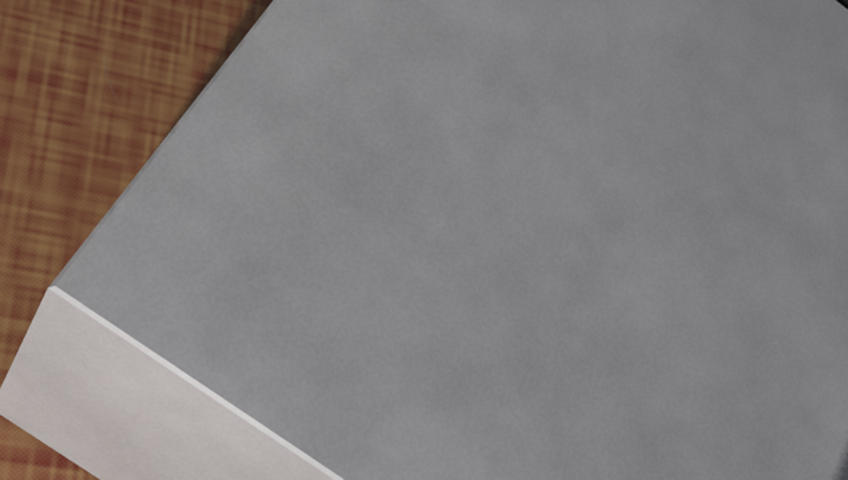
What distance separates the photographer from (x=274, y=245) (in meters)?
0.26

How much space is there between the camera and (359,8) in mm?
294

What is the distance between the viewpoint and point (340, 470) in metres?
0.25

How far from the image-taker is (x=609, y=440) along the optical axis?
0.903 ft

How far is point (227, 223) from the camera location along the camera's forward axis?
258 millimetres

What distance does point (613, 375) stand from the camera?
0.926 feet

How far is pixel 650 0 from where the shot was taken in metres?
0.33

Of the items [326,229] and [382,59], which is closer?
[326,229]

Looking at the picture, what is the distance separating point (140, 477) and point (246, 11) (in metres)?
0.15

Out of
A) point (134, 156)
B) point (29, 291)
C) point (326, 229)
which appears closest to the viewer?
point (326, 229)

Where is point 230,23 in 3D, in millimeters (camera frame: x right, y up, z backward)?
(-55, 62, -373)

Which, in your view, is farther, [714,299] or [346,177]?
[714,299]

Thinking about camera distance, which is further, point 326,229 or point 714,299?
point 714,299

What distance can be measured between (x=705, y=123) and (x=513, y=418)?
0.10 meters

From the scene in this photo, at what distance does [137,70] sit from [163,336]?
0.432 feet

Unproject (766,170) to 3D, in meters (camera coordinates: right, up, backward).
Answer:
(0.086, 0.017, -0.327)

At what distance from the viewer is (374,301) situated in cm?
26.5

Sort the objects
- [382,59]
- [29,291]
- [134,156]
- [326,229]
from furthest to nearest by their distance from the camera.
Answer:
1. [134,156]
2. [29,291]
3. [382,59]
4. [326,229]

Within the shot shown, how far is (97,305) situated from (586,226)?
0.370 ft

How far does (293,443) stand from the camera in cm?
24.5

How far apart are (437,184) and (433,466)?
63 millimetres

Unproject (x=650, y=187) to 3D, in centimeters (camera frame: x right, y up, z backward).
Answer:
(5.4, 1.2, -30.9)

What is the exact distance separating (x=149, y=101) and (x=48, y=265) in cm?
5.6
